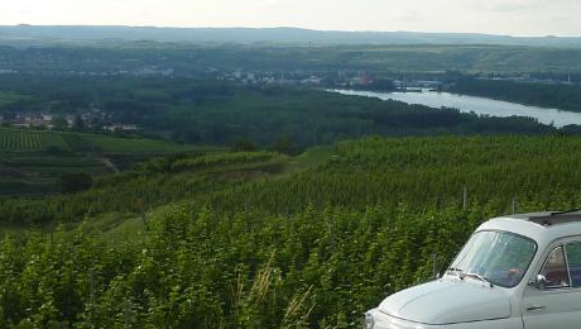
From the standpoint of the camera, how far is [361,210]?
1399 inches

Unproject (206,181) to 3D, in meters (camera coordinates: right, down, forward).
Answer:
(-5.95, 1.21, 63.54)

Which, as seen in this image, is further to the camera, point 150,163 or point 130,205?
point 150,163

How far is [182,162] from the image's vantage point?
72164mm

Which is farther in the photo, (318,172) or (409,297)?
(318,172)

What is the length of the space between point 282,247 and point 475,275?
38.7 ft

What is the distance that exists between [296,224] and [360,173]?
24935 millimetres

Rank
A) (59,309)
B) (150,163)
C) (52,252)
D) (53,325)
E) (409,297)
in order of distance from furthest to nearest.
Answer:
(150,163), (52,252), (59,309), (53,325), (409,297)

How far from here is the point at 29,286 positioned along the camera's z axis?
575 inches

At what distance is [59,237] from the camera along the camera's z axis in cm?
1969

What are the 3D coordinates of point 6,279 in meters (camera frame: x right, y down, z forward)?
(-4.57, 1.85, 14.61)

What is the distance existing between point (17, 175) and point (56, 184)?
15.7ft

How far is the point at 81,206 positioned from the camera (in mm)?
56363

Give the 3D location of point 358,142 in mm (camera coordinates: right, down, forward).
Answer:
(5181, -1691, 68014)

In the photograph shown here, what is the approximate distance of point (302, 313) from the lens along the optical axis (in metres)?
12.8

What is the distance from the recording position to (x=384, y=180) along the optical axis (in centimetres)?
4329

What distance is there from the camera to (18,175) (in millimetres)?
77733

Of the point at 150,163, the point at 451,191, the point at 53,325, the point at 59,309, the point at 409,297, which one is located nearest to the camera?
the point at 409,297

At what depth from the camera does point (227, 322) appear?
476 inches

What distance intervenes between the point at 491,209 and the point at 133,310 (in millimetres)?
15834

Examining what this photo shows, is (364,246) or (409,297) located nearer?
(409,297)

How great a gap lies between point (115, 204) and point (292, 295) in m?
43.4

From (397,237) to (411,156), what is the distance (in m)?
35.3
